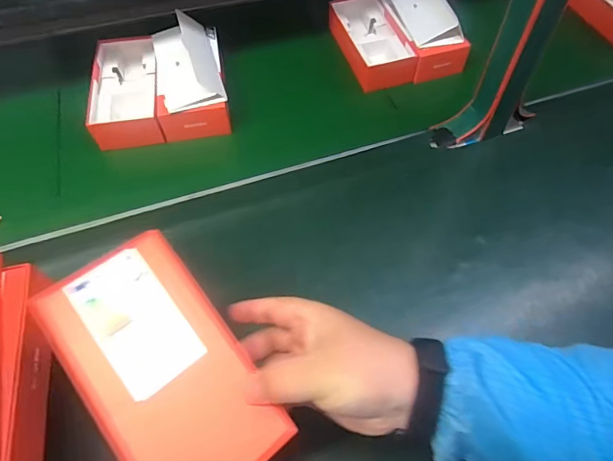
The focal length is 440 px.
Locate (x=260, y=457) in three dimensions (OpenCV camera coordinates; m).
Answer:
(-0.028, 0.147, 0.313)

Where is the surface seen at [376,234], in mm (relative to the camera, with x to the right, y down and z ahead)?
(91, 5, 568)

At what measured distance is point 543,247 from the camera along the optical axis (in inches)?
21.89

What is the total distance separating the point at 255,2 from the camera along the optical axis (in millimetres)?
779

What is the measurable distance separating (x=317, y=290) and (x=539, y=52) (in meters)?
0.40

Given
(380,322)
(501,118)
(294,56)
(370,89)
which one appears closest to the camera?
(380,322)

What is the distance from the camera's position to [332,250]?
1.859 feet

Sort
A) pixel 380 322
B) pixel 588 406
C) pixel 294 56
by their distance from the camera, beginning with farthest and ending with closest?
pixel 294 56 > pixel 380 322 > pixel 588 406

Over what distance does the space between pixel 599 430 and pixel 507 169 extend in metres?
0.40

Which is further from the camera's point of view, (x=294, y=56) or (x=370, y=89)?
(x=294, y=56)

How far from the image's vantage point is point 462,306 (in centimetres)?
52.8

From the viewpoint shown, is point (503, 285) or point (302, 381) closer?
point (302, 381)

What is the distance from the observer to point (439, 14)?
0.65m

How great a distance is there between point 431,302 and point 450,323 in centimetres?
3.2

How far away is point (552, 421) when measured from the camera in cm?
30.4

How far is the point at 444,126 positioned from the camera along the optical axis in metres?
0.64

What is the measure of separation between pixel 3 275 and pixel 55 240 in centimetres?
14.5

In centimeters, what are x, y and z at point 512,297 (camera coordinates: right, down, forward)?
(25.4, 8.1, 53.5)

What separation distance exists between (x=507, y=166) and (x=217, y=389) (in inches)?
19.91

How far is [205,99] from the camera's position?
604mm

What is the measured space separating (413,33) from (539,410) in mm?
575

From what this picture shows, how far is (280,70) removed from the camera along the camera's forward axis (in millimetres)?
772

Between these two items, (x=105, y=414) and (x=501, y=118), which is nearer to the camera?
(x=105, y=414)
